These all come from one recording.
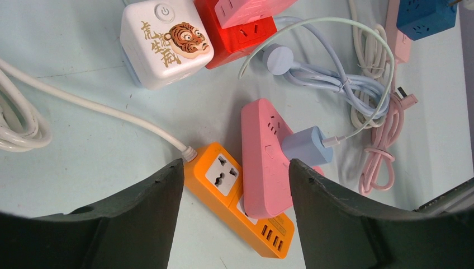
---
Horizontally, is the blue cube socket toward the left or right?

right

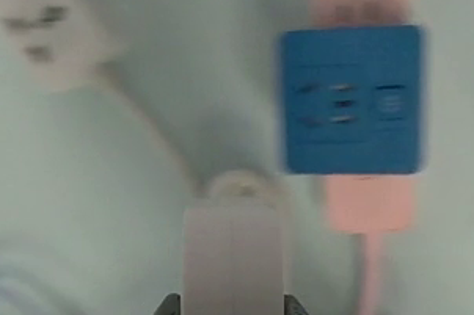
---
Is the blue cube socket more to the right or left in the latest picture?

right

